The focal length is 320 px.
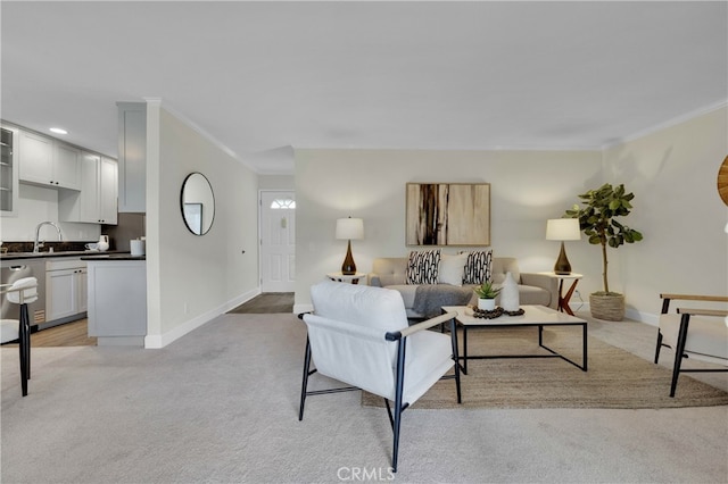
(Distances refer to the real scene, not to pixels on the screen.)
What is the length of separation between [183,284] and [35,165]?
2507 millimetres

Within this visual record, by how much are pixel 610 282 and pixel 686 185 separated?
1599 millimetres

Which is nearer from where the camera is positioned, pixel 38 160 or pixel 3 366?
pixel 3 366

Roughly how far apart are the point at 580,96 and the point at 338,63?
90.8 inches

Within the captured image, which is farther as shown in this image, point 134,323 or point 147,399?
point 134,323

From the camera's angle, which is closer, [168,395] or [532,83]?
[168,395]

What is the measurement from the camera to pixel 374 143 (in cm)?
454

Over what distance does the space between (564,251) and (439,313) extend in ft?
6.74

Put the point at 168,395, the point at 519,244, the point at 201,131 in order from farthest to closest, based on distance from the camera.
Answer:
the point at 519,244, the point at 201,131, the point at 168,395

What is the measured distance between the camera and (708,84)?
2.80 meters

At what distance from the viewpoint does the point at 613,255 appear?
4.49 m

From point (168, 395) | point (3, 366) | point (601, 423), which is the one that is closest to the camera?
point (601, 423)

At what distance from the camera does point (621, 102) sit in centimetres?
318

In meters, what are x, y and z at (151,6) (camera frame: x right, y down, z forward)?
(-1.22, -1.36, 1.85)

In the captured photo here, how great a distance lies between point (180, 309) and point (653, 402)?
13.3ft

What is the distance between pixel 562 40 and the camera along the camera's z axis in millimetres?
2172

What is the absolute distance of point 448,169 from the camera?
4703mm

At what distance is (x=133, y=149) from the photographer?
3160 millimetres

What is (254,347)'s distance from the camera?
10.3ft

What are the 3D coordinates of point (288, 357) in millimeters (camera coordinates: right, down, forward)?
(-676, 1032, 2873)

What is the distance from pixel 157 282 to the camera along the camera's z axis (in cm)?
311

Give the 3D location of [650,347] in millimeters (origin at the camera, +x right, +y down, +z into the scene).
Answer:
(2710, 997, 3045)

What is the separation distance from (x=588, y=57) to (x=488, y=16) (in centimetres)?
101
